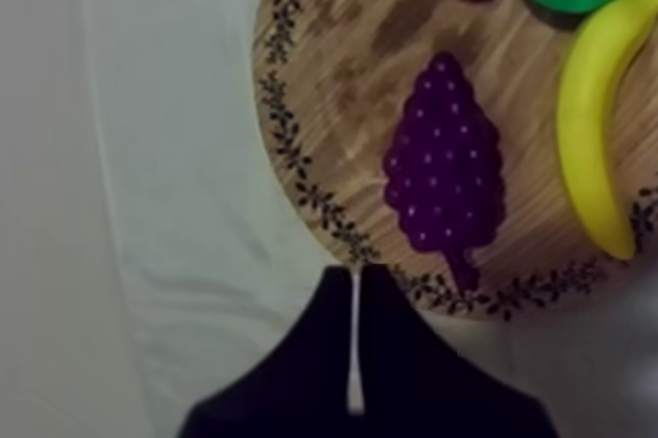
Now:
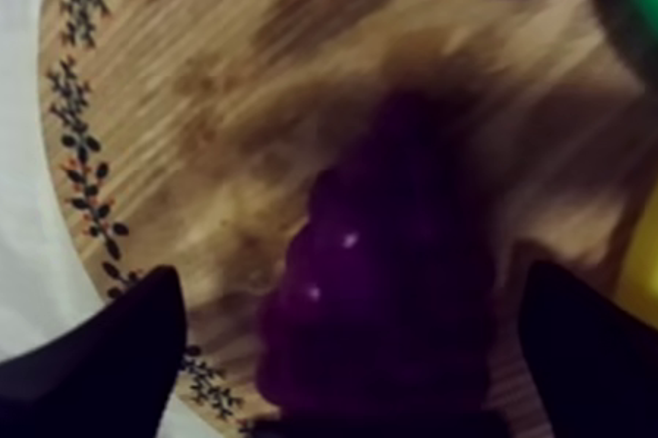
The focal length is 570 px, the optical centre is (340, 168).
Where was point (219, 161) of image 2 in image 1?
[359, 111]
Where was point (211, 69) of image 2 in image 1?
[351, 65]
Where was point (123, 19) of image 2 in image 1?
[302, 46]
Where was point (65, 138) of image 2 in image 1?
[272, 115]
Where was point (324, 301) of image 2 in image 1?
[411, 140]
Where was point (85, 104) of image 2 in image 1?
[283, 94]
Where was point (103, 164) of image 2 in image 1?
[295, 125]
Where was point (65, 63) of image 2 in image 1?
[270, 74]
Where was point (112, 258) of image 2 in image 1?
[301, 179]
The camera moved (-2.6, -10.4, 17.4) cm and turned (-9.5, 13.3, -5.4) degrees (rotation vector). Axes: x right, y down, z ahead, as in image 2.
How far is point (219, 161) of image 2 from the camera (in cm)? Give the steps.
Same point in image 1: (359, 111)
Lens distortion: small
Corrected for the turn = (359, 111) rotated by (9.5, -13.3, 5.4) degrees = (234, 6)
Shift in y = 6 - 161 = -155 px
Pixels from centre = 6 - 168 = -162 px
Depth = (focal length * move down - pixels from centre * move ahead) / shift = (570 * (-10.4) - (-162) * 17.4) / (-155) = (-5928 - (-2818.8)) / (-155) = -3109.2 / (-155) = 20.1 cm
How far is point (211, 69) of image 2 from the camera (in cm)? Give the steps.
Same point in image 1: (351, 65)
Lens distortion: small
Corrected for the turn = (351, 65) rotated by (9.5, -13.3, 5.4) degrees = (229, -45)
Shift in y = -45 - 69 = -114 px
Pixels from centre = -45 - 168 = -213 px
Depth = (focal length * move down - pixels from centre * move ahead) / shift = (570 * (-10.4) - (-213) * 17.4) / (-114) = (-5928 - (-3706.2)) / (-114) = -2221.8 / (-114) = 19.5 cm
